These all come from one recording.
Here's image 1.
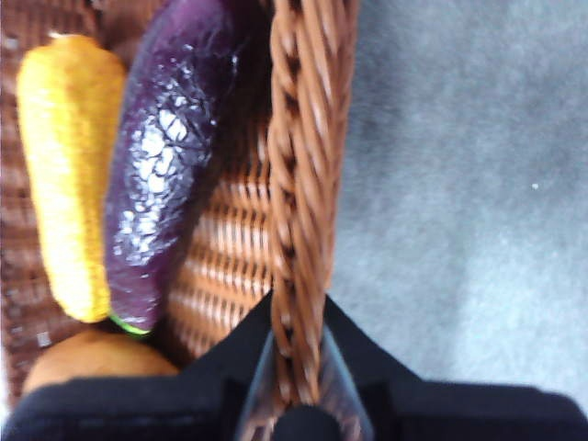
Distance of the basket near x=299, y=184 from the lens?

Approximately 0.095 metres.

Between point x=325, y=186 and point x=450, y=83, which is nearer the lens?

Point x=325, y=186, by the look of it.

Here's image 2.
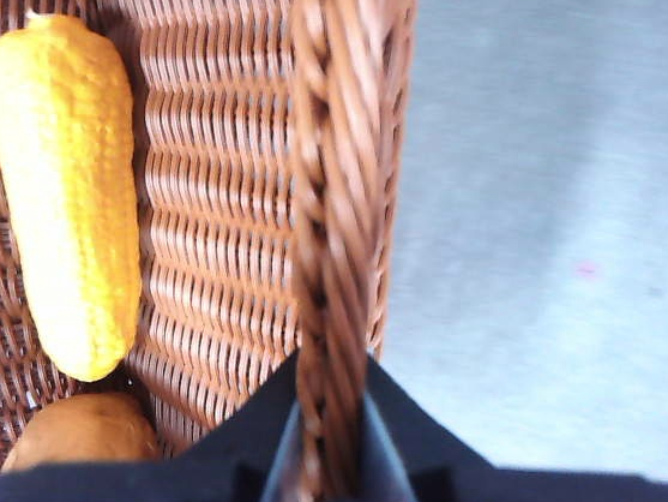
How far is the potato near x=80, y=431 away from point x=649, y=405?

Best guess: 0.295 metres.

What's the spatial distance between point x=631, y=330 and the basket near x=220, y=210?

Just about 0.243 metres.

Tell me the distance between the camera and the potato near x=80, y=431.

The potato near x=80, y=431 sits about 0.223 metres away.

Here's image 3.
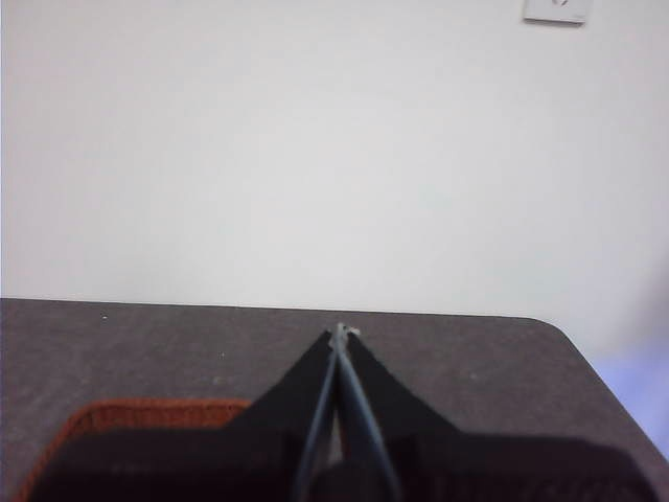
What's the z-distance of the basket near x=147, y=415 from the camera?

It's roughly 0.488 metres from the lens.

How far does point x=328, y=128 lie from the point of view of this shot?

Maybe 0.696 metres.

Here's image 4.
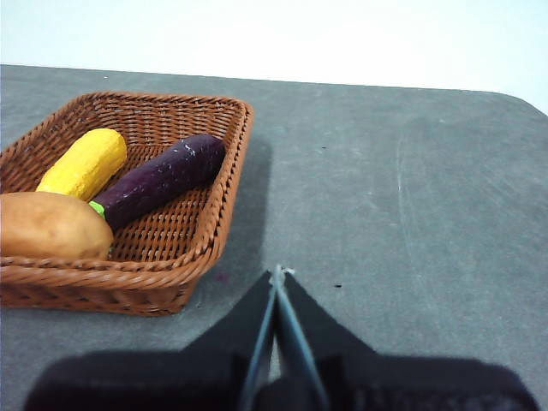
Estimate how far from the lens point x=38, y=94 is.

0.597 metres from the camera.

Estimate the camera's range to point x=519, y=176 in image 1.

0.142 metres from the camera.

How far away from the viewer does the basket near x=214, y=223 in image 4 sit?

It's 0.244 metres away.

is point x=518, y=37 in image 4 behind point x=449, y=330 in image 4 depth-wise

Yep

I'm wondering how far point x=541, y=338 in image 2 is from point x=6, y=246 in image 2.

It's about 0.278 metres.

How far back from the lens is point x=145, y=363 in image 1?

It's roughly 0.192 metres from the lens.

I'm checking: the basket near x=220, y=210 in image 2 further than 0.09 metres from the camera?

Yep

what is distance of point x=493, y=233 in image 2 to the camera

Roughly 0.312 metres from the viewpoint.

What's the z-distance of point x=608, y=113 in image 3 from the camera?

It's 0.694 metres away.

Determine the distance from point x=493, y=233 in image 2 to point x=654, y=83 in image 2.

It comes to 0.115 metres.

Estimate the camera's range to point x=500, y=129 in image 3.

Around 0.700 metres.

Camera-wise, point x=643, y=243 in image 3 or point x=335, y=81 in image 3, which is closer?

Closer: point x=335, y=81 in image 3

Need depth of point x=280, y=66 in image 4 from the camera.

The depth is 0.710 metres.

